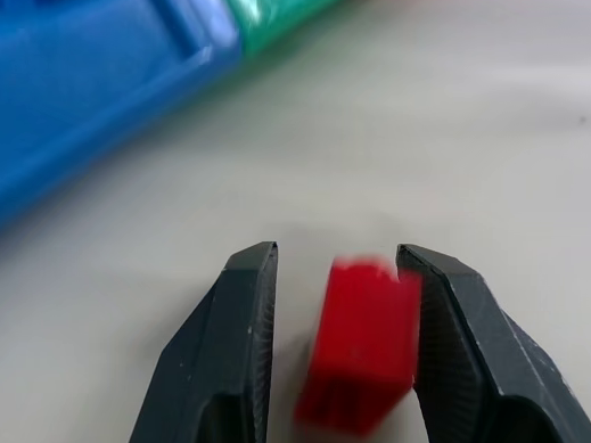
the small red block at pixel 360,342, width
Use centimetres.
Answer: 1.6
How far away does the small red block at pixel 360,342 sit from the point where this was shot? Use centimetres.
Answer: 7.0
